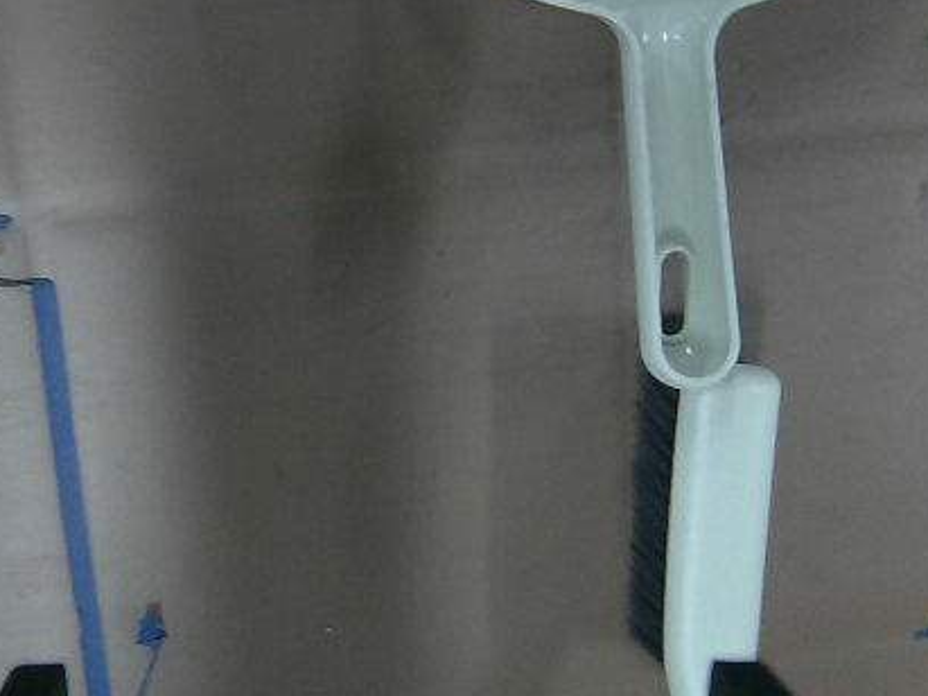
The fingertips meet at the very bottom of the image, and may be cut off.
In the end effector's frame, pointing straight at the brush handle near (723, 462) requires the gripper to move down.
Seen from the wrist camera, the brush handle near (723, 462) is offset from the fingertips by 13.3 cm to the right.
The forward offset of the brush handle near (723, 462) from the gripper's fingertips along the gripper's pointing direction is 21.7 cm.
